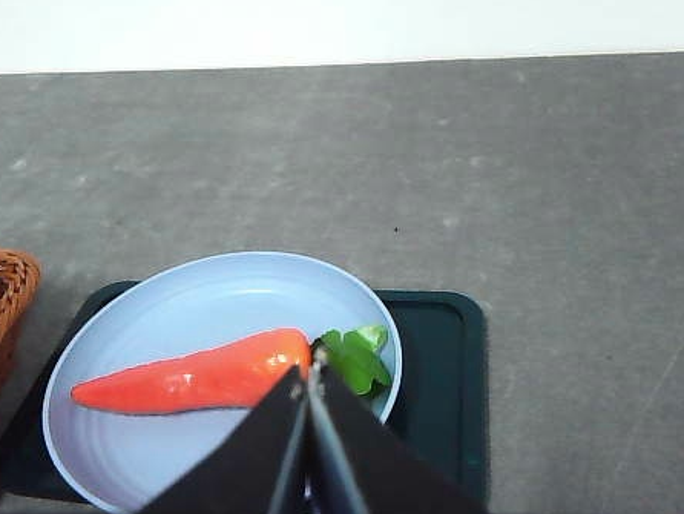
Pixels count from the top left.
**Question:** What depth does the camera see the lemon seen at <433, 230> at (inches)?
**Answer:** I can't spot any lemon.

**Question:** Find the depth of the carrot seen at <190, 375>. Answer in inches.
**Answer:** About 14.9 inches.

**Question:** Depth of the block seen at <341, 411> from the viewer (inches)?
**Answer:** I can't tell, because I don't see any block.

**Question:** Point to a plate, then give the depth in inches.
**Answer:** <190, 299>, 17.9 inches

